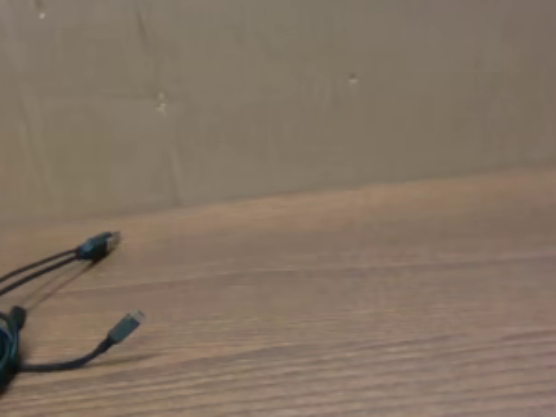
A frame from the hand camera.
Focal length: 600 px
The brown cardboard wall near (377, 43): less than 0.2 m from camera? Answer yes or no.
no

Could you estimate how far point (512, 95) is from the camera in meters? Round it. Tell me briefly.
The camera is 0.59 m from point (512, 95).

point (527, 416) vs point (67, 63), which is further away
Tell me briefly.
Point (67, 63) is further away.

Tell me how far into the scene point (75, 256) sits, measured from the camera. Answer in meters. Round it. Tell me briefly.
I'd say 0.56 m.

Point (106, 171): more than 0.4 m from the lens or not? Answer yes or no.
yes

Camera distance of point (152, 104) in meters? Round it. Tell me briefly.
Approximately 0.61 m.

